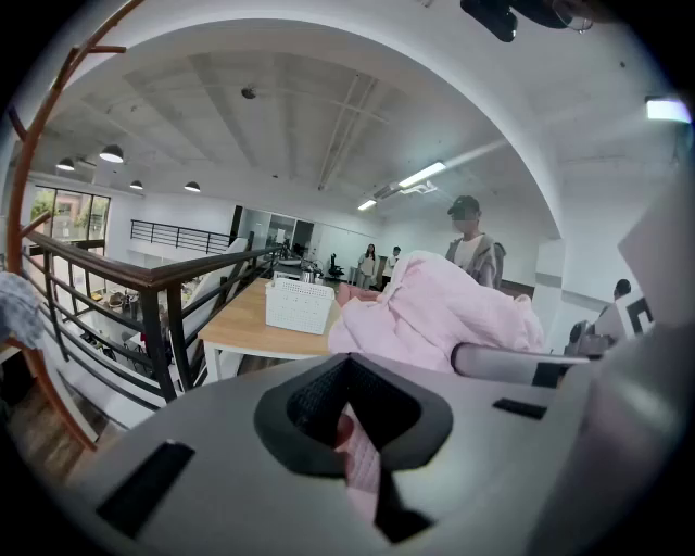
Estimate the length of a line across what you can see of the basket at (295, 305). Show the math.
Real size ≈ 31.6 cm
Opposite edges: (266, 299), (328, 312)
Apparent size = √((328 − 266)² + (312 − 299)²) = 63 px
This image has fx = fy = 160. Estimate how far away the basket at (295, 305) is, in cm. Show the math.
Distance from the camera = focal length × real size / apparent size = 160 × 31.6 / 63 = 80.3 cm
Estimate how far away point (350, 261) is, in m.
6.691
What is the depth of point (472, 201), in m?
0.838
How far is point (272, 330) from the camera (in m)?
0.761
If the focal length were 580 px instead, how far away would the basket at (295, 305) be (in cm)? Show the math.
Distance from the camera = focal length × real size / apparent size = 580 × 31.6 / 63 = 290.9 cm
